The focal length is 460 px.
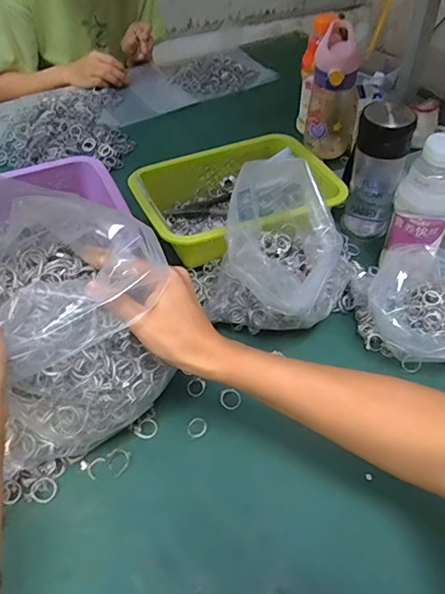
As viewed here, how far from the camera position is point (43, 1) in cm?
98.4

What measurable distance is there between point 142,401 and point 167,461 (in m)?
0.08

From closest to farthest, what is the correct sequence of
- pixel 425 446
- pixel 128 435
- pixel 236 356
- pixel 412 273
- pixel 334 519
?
pixel 425 446 → pixel 236 356 → pixel 334 519 → pixel 128 435 → pixel 412 273

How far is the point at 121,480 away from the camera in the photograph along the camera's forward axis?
0.45 metres

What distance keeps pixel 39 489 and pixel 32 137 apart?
1.975 ft

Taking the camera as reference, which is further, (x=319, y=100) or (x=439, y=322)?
(x=319, y=100)

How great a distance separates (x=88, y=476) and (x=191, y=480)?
0.10 metres

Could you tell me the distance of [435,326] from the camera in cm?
50.6

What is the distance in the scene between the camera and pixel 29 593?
402 mm

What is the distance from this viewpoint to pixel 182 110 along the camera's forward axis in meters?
0.90

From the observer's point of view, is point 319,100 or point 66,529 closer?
point 66,529

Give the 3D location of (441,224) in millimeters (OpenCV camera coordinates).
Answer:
(256, -84, 519)

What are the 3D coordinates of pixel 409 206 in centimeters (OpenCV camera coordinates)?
(21.7, -10.5, 51.7)

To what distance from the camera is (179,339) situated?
356mm

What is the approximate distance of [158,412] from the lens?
49.9 centimetres

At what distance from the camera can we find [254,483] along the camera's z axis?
44.4 centimetres

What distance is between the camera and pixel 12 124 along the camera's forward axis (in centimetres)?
84.1

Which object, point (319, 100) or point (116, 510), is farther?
point (319, 100)

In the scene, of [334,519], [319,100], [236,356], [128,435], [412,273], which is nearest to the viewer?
[236,356]

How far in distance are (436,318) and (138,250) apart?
0.35 meters

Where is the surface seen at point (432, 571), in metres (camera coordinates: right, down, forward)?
(0.173, 0.226, 0.375)

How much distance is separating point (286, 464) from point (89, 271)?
25.8 centimetres

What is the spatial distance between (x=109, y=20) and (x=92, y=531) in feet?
3.76
